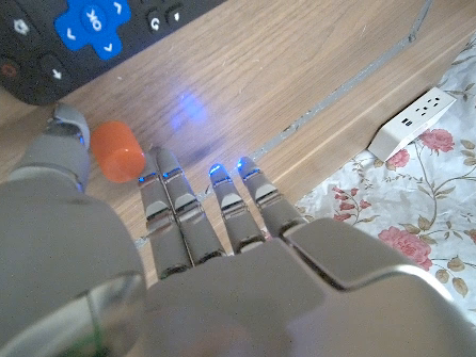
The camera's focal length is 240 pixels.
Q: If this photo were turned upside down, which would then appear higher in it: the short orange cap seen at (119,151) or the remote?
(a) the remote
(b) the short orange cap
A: (b)
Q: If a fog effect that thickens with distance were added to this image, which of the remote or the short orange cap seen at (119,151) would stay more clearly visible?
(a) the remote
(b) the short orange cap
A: (a)
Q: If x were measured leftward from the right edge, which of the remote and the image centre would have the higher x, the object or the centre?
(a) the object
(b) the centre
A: (a)
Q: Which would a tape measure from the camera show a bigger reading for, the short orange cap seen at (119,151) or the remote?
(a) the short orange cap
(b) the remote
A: (a)
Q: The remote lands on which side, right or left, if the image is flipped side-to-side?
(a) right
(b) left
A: (a)
